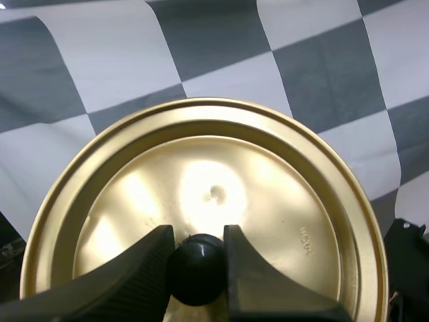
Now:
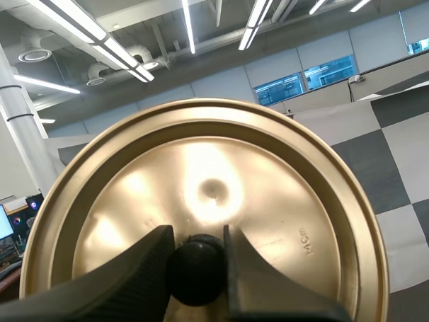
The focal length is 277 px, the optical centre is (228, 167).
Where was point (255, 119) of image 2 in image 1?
moved
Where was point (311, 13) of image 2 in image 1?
out of view
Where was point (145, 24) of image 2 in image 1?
out of view
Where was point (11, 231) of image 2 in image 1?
out of view
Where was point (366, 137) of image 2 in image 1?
[344, 29]
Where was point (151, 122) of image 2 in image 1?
moved
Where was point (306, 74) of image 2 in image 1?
out of view
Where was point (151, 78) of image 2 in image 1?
out of view
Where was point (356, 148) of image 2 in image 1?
[332, 43]
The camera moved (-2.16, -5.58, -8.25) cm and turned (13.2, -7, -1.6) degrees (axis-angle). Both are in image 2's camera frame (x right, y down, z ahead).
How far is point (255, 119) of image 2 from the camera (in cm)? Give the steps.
Match in image 1: it moved, so can't triangulate
Depth by eye ≈ 13.9 cm
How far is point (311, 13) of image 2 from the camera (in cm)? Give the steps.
Match in image 1: out of view, so can't triangulate
Depth by eye ≈ 453.5 cm
